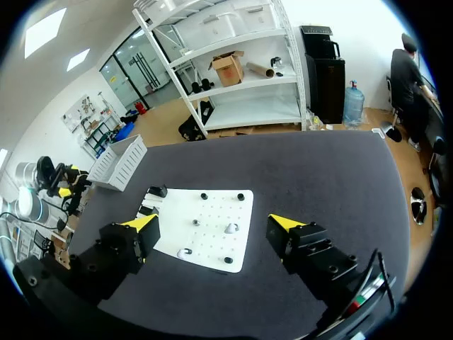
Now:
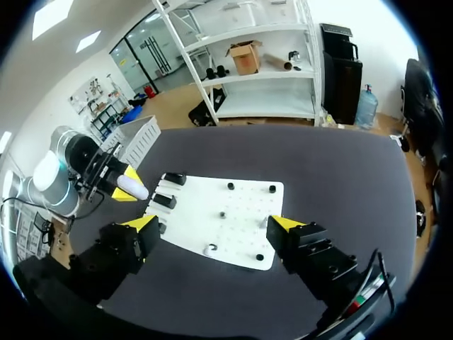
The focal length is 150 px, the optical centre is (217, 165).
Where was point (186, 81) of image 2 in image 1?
[175, 96]
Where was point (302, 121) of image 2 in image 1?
[290, 126]
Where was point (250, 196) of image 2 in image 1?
[220, 204]
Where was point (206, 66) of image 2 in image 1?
[192, 79]
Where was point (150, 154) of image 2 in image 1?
[137, 171]
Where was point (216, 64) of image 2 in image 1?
[201, 77]
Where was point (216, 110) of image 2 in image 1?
[204, 123]
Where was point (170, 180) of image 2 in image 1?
[154, 194]
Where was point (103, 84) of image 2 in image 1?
[95, 102]
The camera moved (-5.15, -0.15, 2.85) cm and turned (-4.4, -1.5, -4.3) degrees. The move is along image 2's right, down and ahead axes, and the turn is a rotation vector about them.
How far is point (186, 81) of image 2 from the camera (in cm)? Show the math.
Same point in image 1: (175, 96)
Lens distortion: too large to triangulate
Depth ≈ 333.7 cm
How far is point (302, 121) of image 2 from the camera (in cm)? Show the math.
Same point in image 1: (290, 126)
Lens distortion: too large to triangulate
Depth ≈ 132.3 cm
